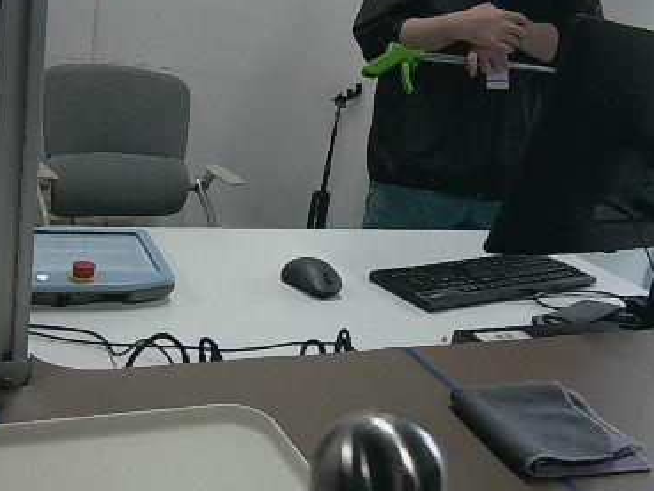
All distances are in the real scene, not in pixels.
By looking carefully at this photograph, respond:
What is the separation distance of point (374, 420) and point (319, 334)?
95.5 centimetres

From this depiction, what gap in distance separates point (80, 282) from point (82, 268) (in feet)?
0.066

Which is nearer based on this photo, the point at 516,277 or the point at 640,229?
the point at 640,229

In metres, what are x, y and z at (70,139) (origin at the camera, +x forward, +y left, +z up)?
(2.382, 0.741, 0.306)

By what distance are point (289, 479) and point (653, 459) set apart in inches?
12.97

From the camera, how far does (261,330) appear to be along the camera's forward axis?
1071 mm

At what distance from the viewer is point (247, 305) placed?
1.145 metres

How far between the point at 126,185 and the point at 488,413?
1929 millimetres

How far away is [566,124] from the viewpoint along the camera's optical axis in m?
1.038

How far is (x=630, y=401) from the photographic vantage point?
2.642 ft

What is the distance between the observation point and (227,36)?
262.7 centimetres

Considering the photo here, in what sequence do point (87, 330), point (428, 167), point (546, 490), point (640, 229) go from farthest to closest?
point (428, 167)
point (640, 229)
point (87, 330)
point (546, 490)

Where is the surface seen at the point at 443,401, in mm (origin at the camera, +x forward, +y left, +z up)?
(733, -104, -139)

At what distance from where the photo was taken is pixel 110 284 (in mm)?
1069

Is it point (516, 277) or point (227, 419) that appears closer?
point (227, 419)

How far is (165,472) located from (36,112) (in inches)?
10.35

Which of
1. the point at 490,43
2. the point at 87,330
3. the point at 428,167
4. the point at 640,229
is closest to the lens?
the point at 87,330

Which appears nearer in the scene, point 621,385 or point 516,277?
point 621,385

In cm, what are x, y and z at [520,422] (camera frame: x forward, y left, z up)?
(69.3, -16.3, -15.0)

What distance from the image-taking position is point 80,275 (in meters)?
1.062

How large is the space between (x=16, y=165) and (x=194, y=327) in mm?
500

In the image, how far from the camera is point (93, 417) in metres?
0.586

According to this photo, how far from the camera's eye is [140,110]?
8.109 ft
